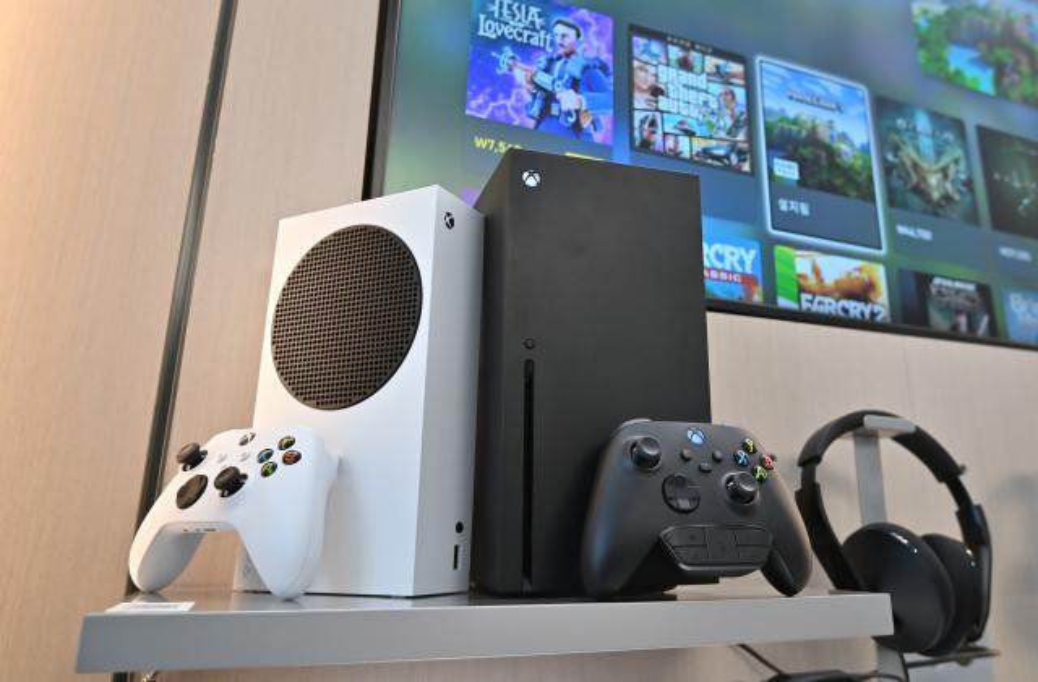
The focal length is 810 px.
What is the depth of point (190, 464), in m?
0.507
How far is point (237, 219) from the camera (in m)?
0.726
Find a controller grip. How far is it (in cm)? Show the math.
Pixel: (286, 554)
Endpoints: (257, 571), (323, 532)
Span in the image = √((323 - 257)² + (571 - 532)²) = 77 px
True span ≈ 4.4 cm
Distance = focal length × true span / span in the image = 810 × 4.4 / 77 = 46.3 cm
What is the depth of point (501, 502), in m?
0.513
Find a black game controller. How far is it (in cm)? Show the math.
Pixel: (690, 512)
Endpoints: (591, 506), (800, 520)
Span in the image = √((800 - 591)² + (520 - 506)²) = 209 px
True span ≈ 12.8 cm
Distance = focal length × true span / span in the image = 810 × 12.8 / 209 = 49.6 cm
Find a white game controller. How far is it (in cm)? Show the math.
Pixel: (244, 504)
Endpoints: (130, 549), (336, 472)
Span in the image = √((336 - 130)² + (549 - 472)²) = 220 px
True span ≈ 13.1 cm
Distance = focal length × true span / span in the image = 810 × 13.1 / 220 = 48.2 cm
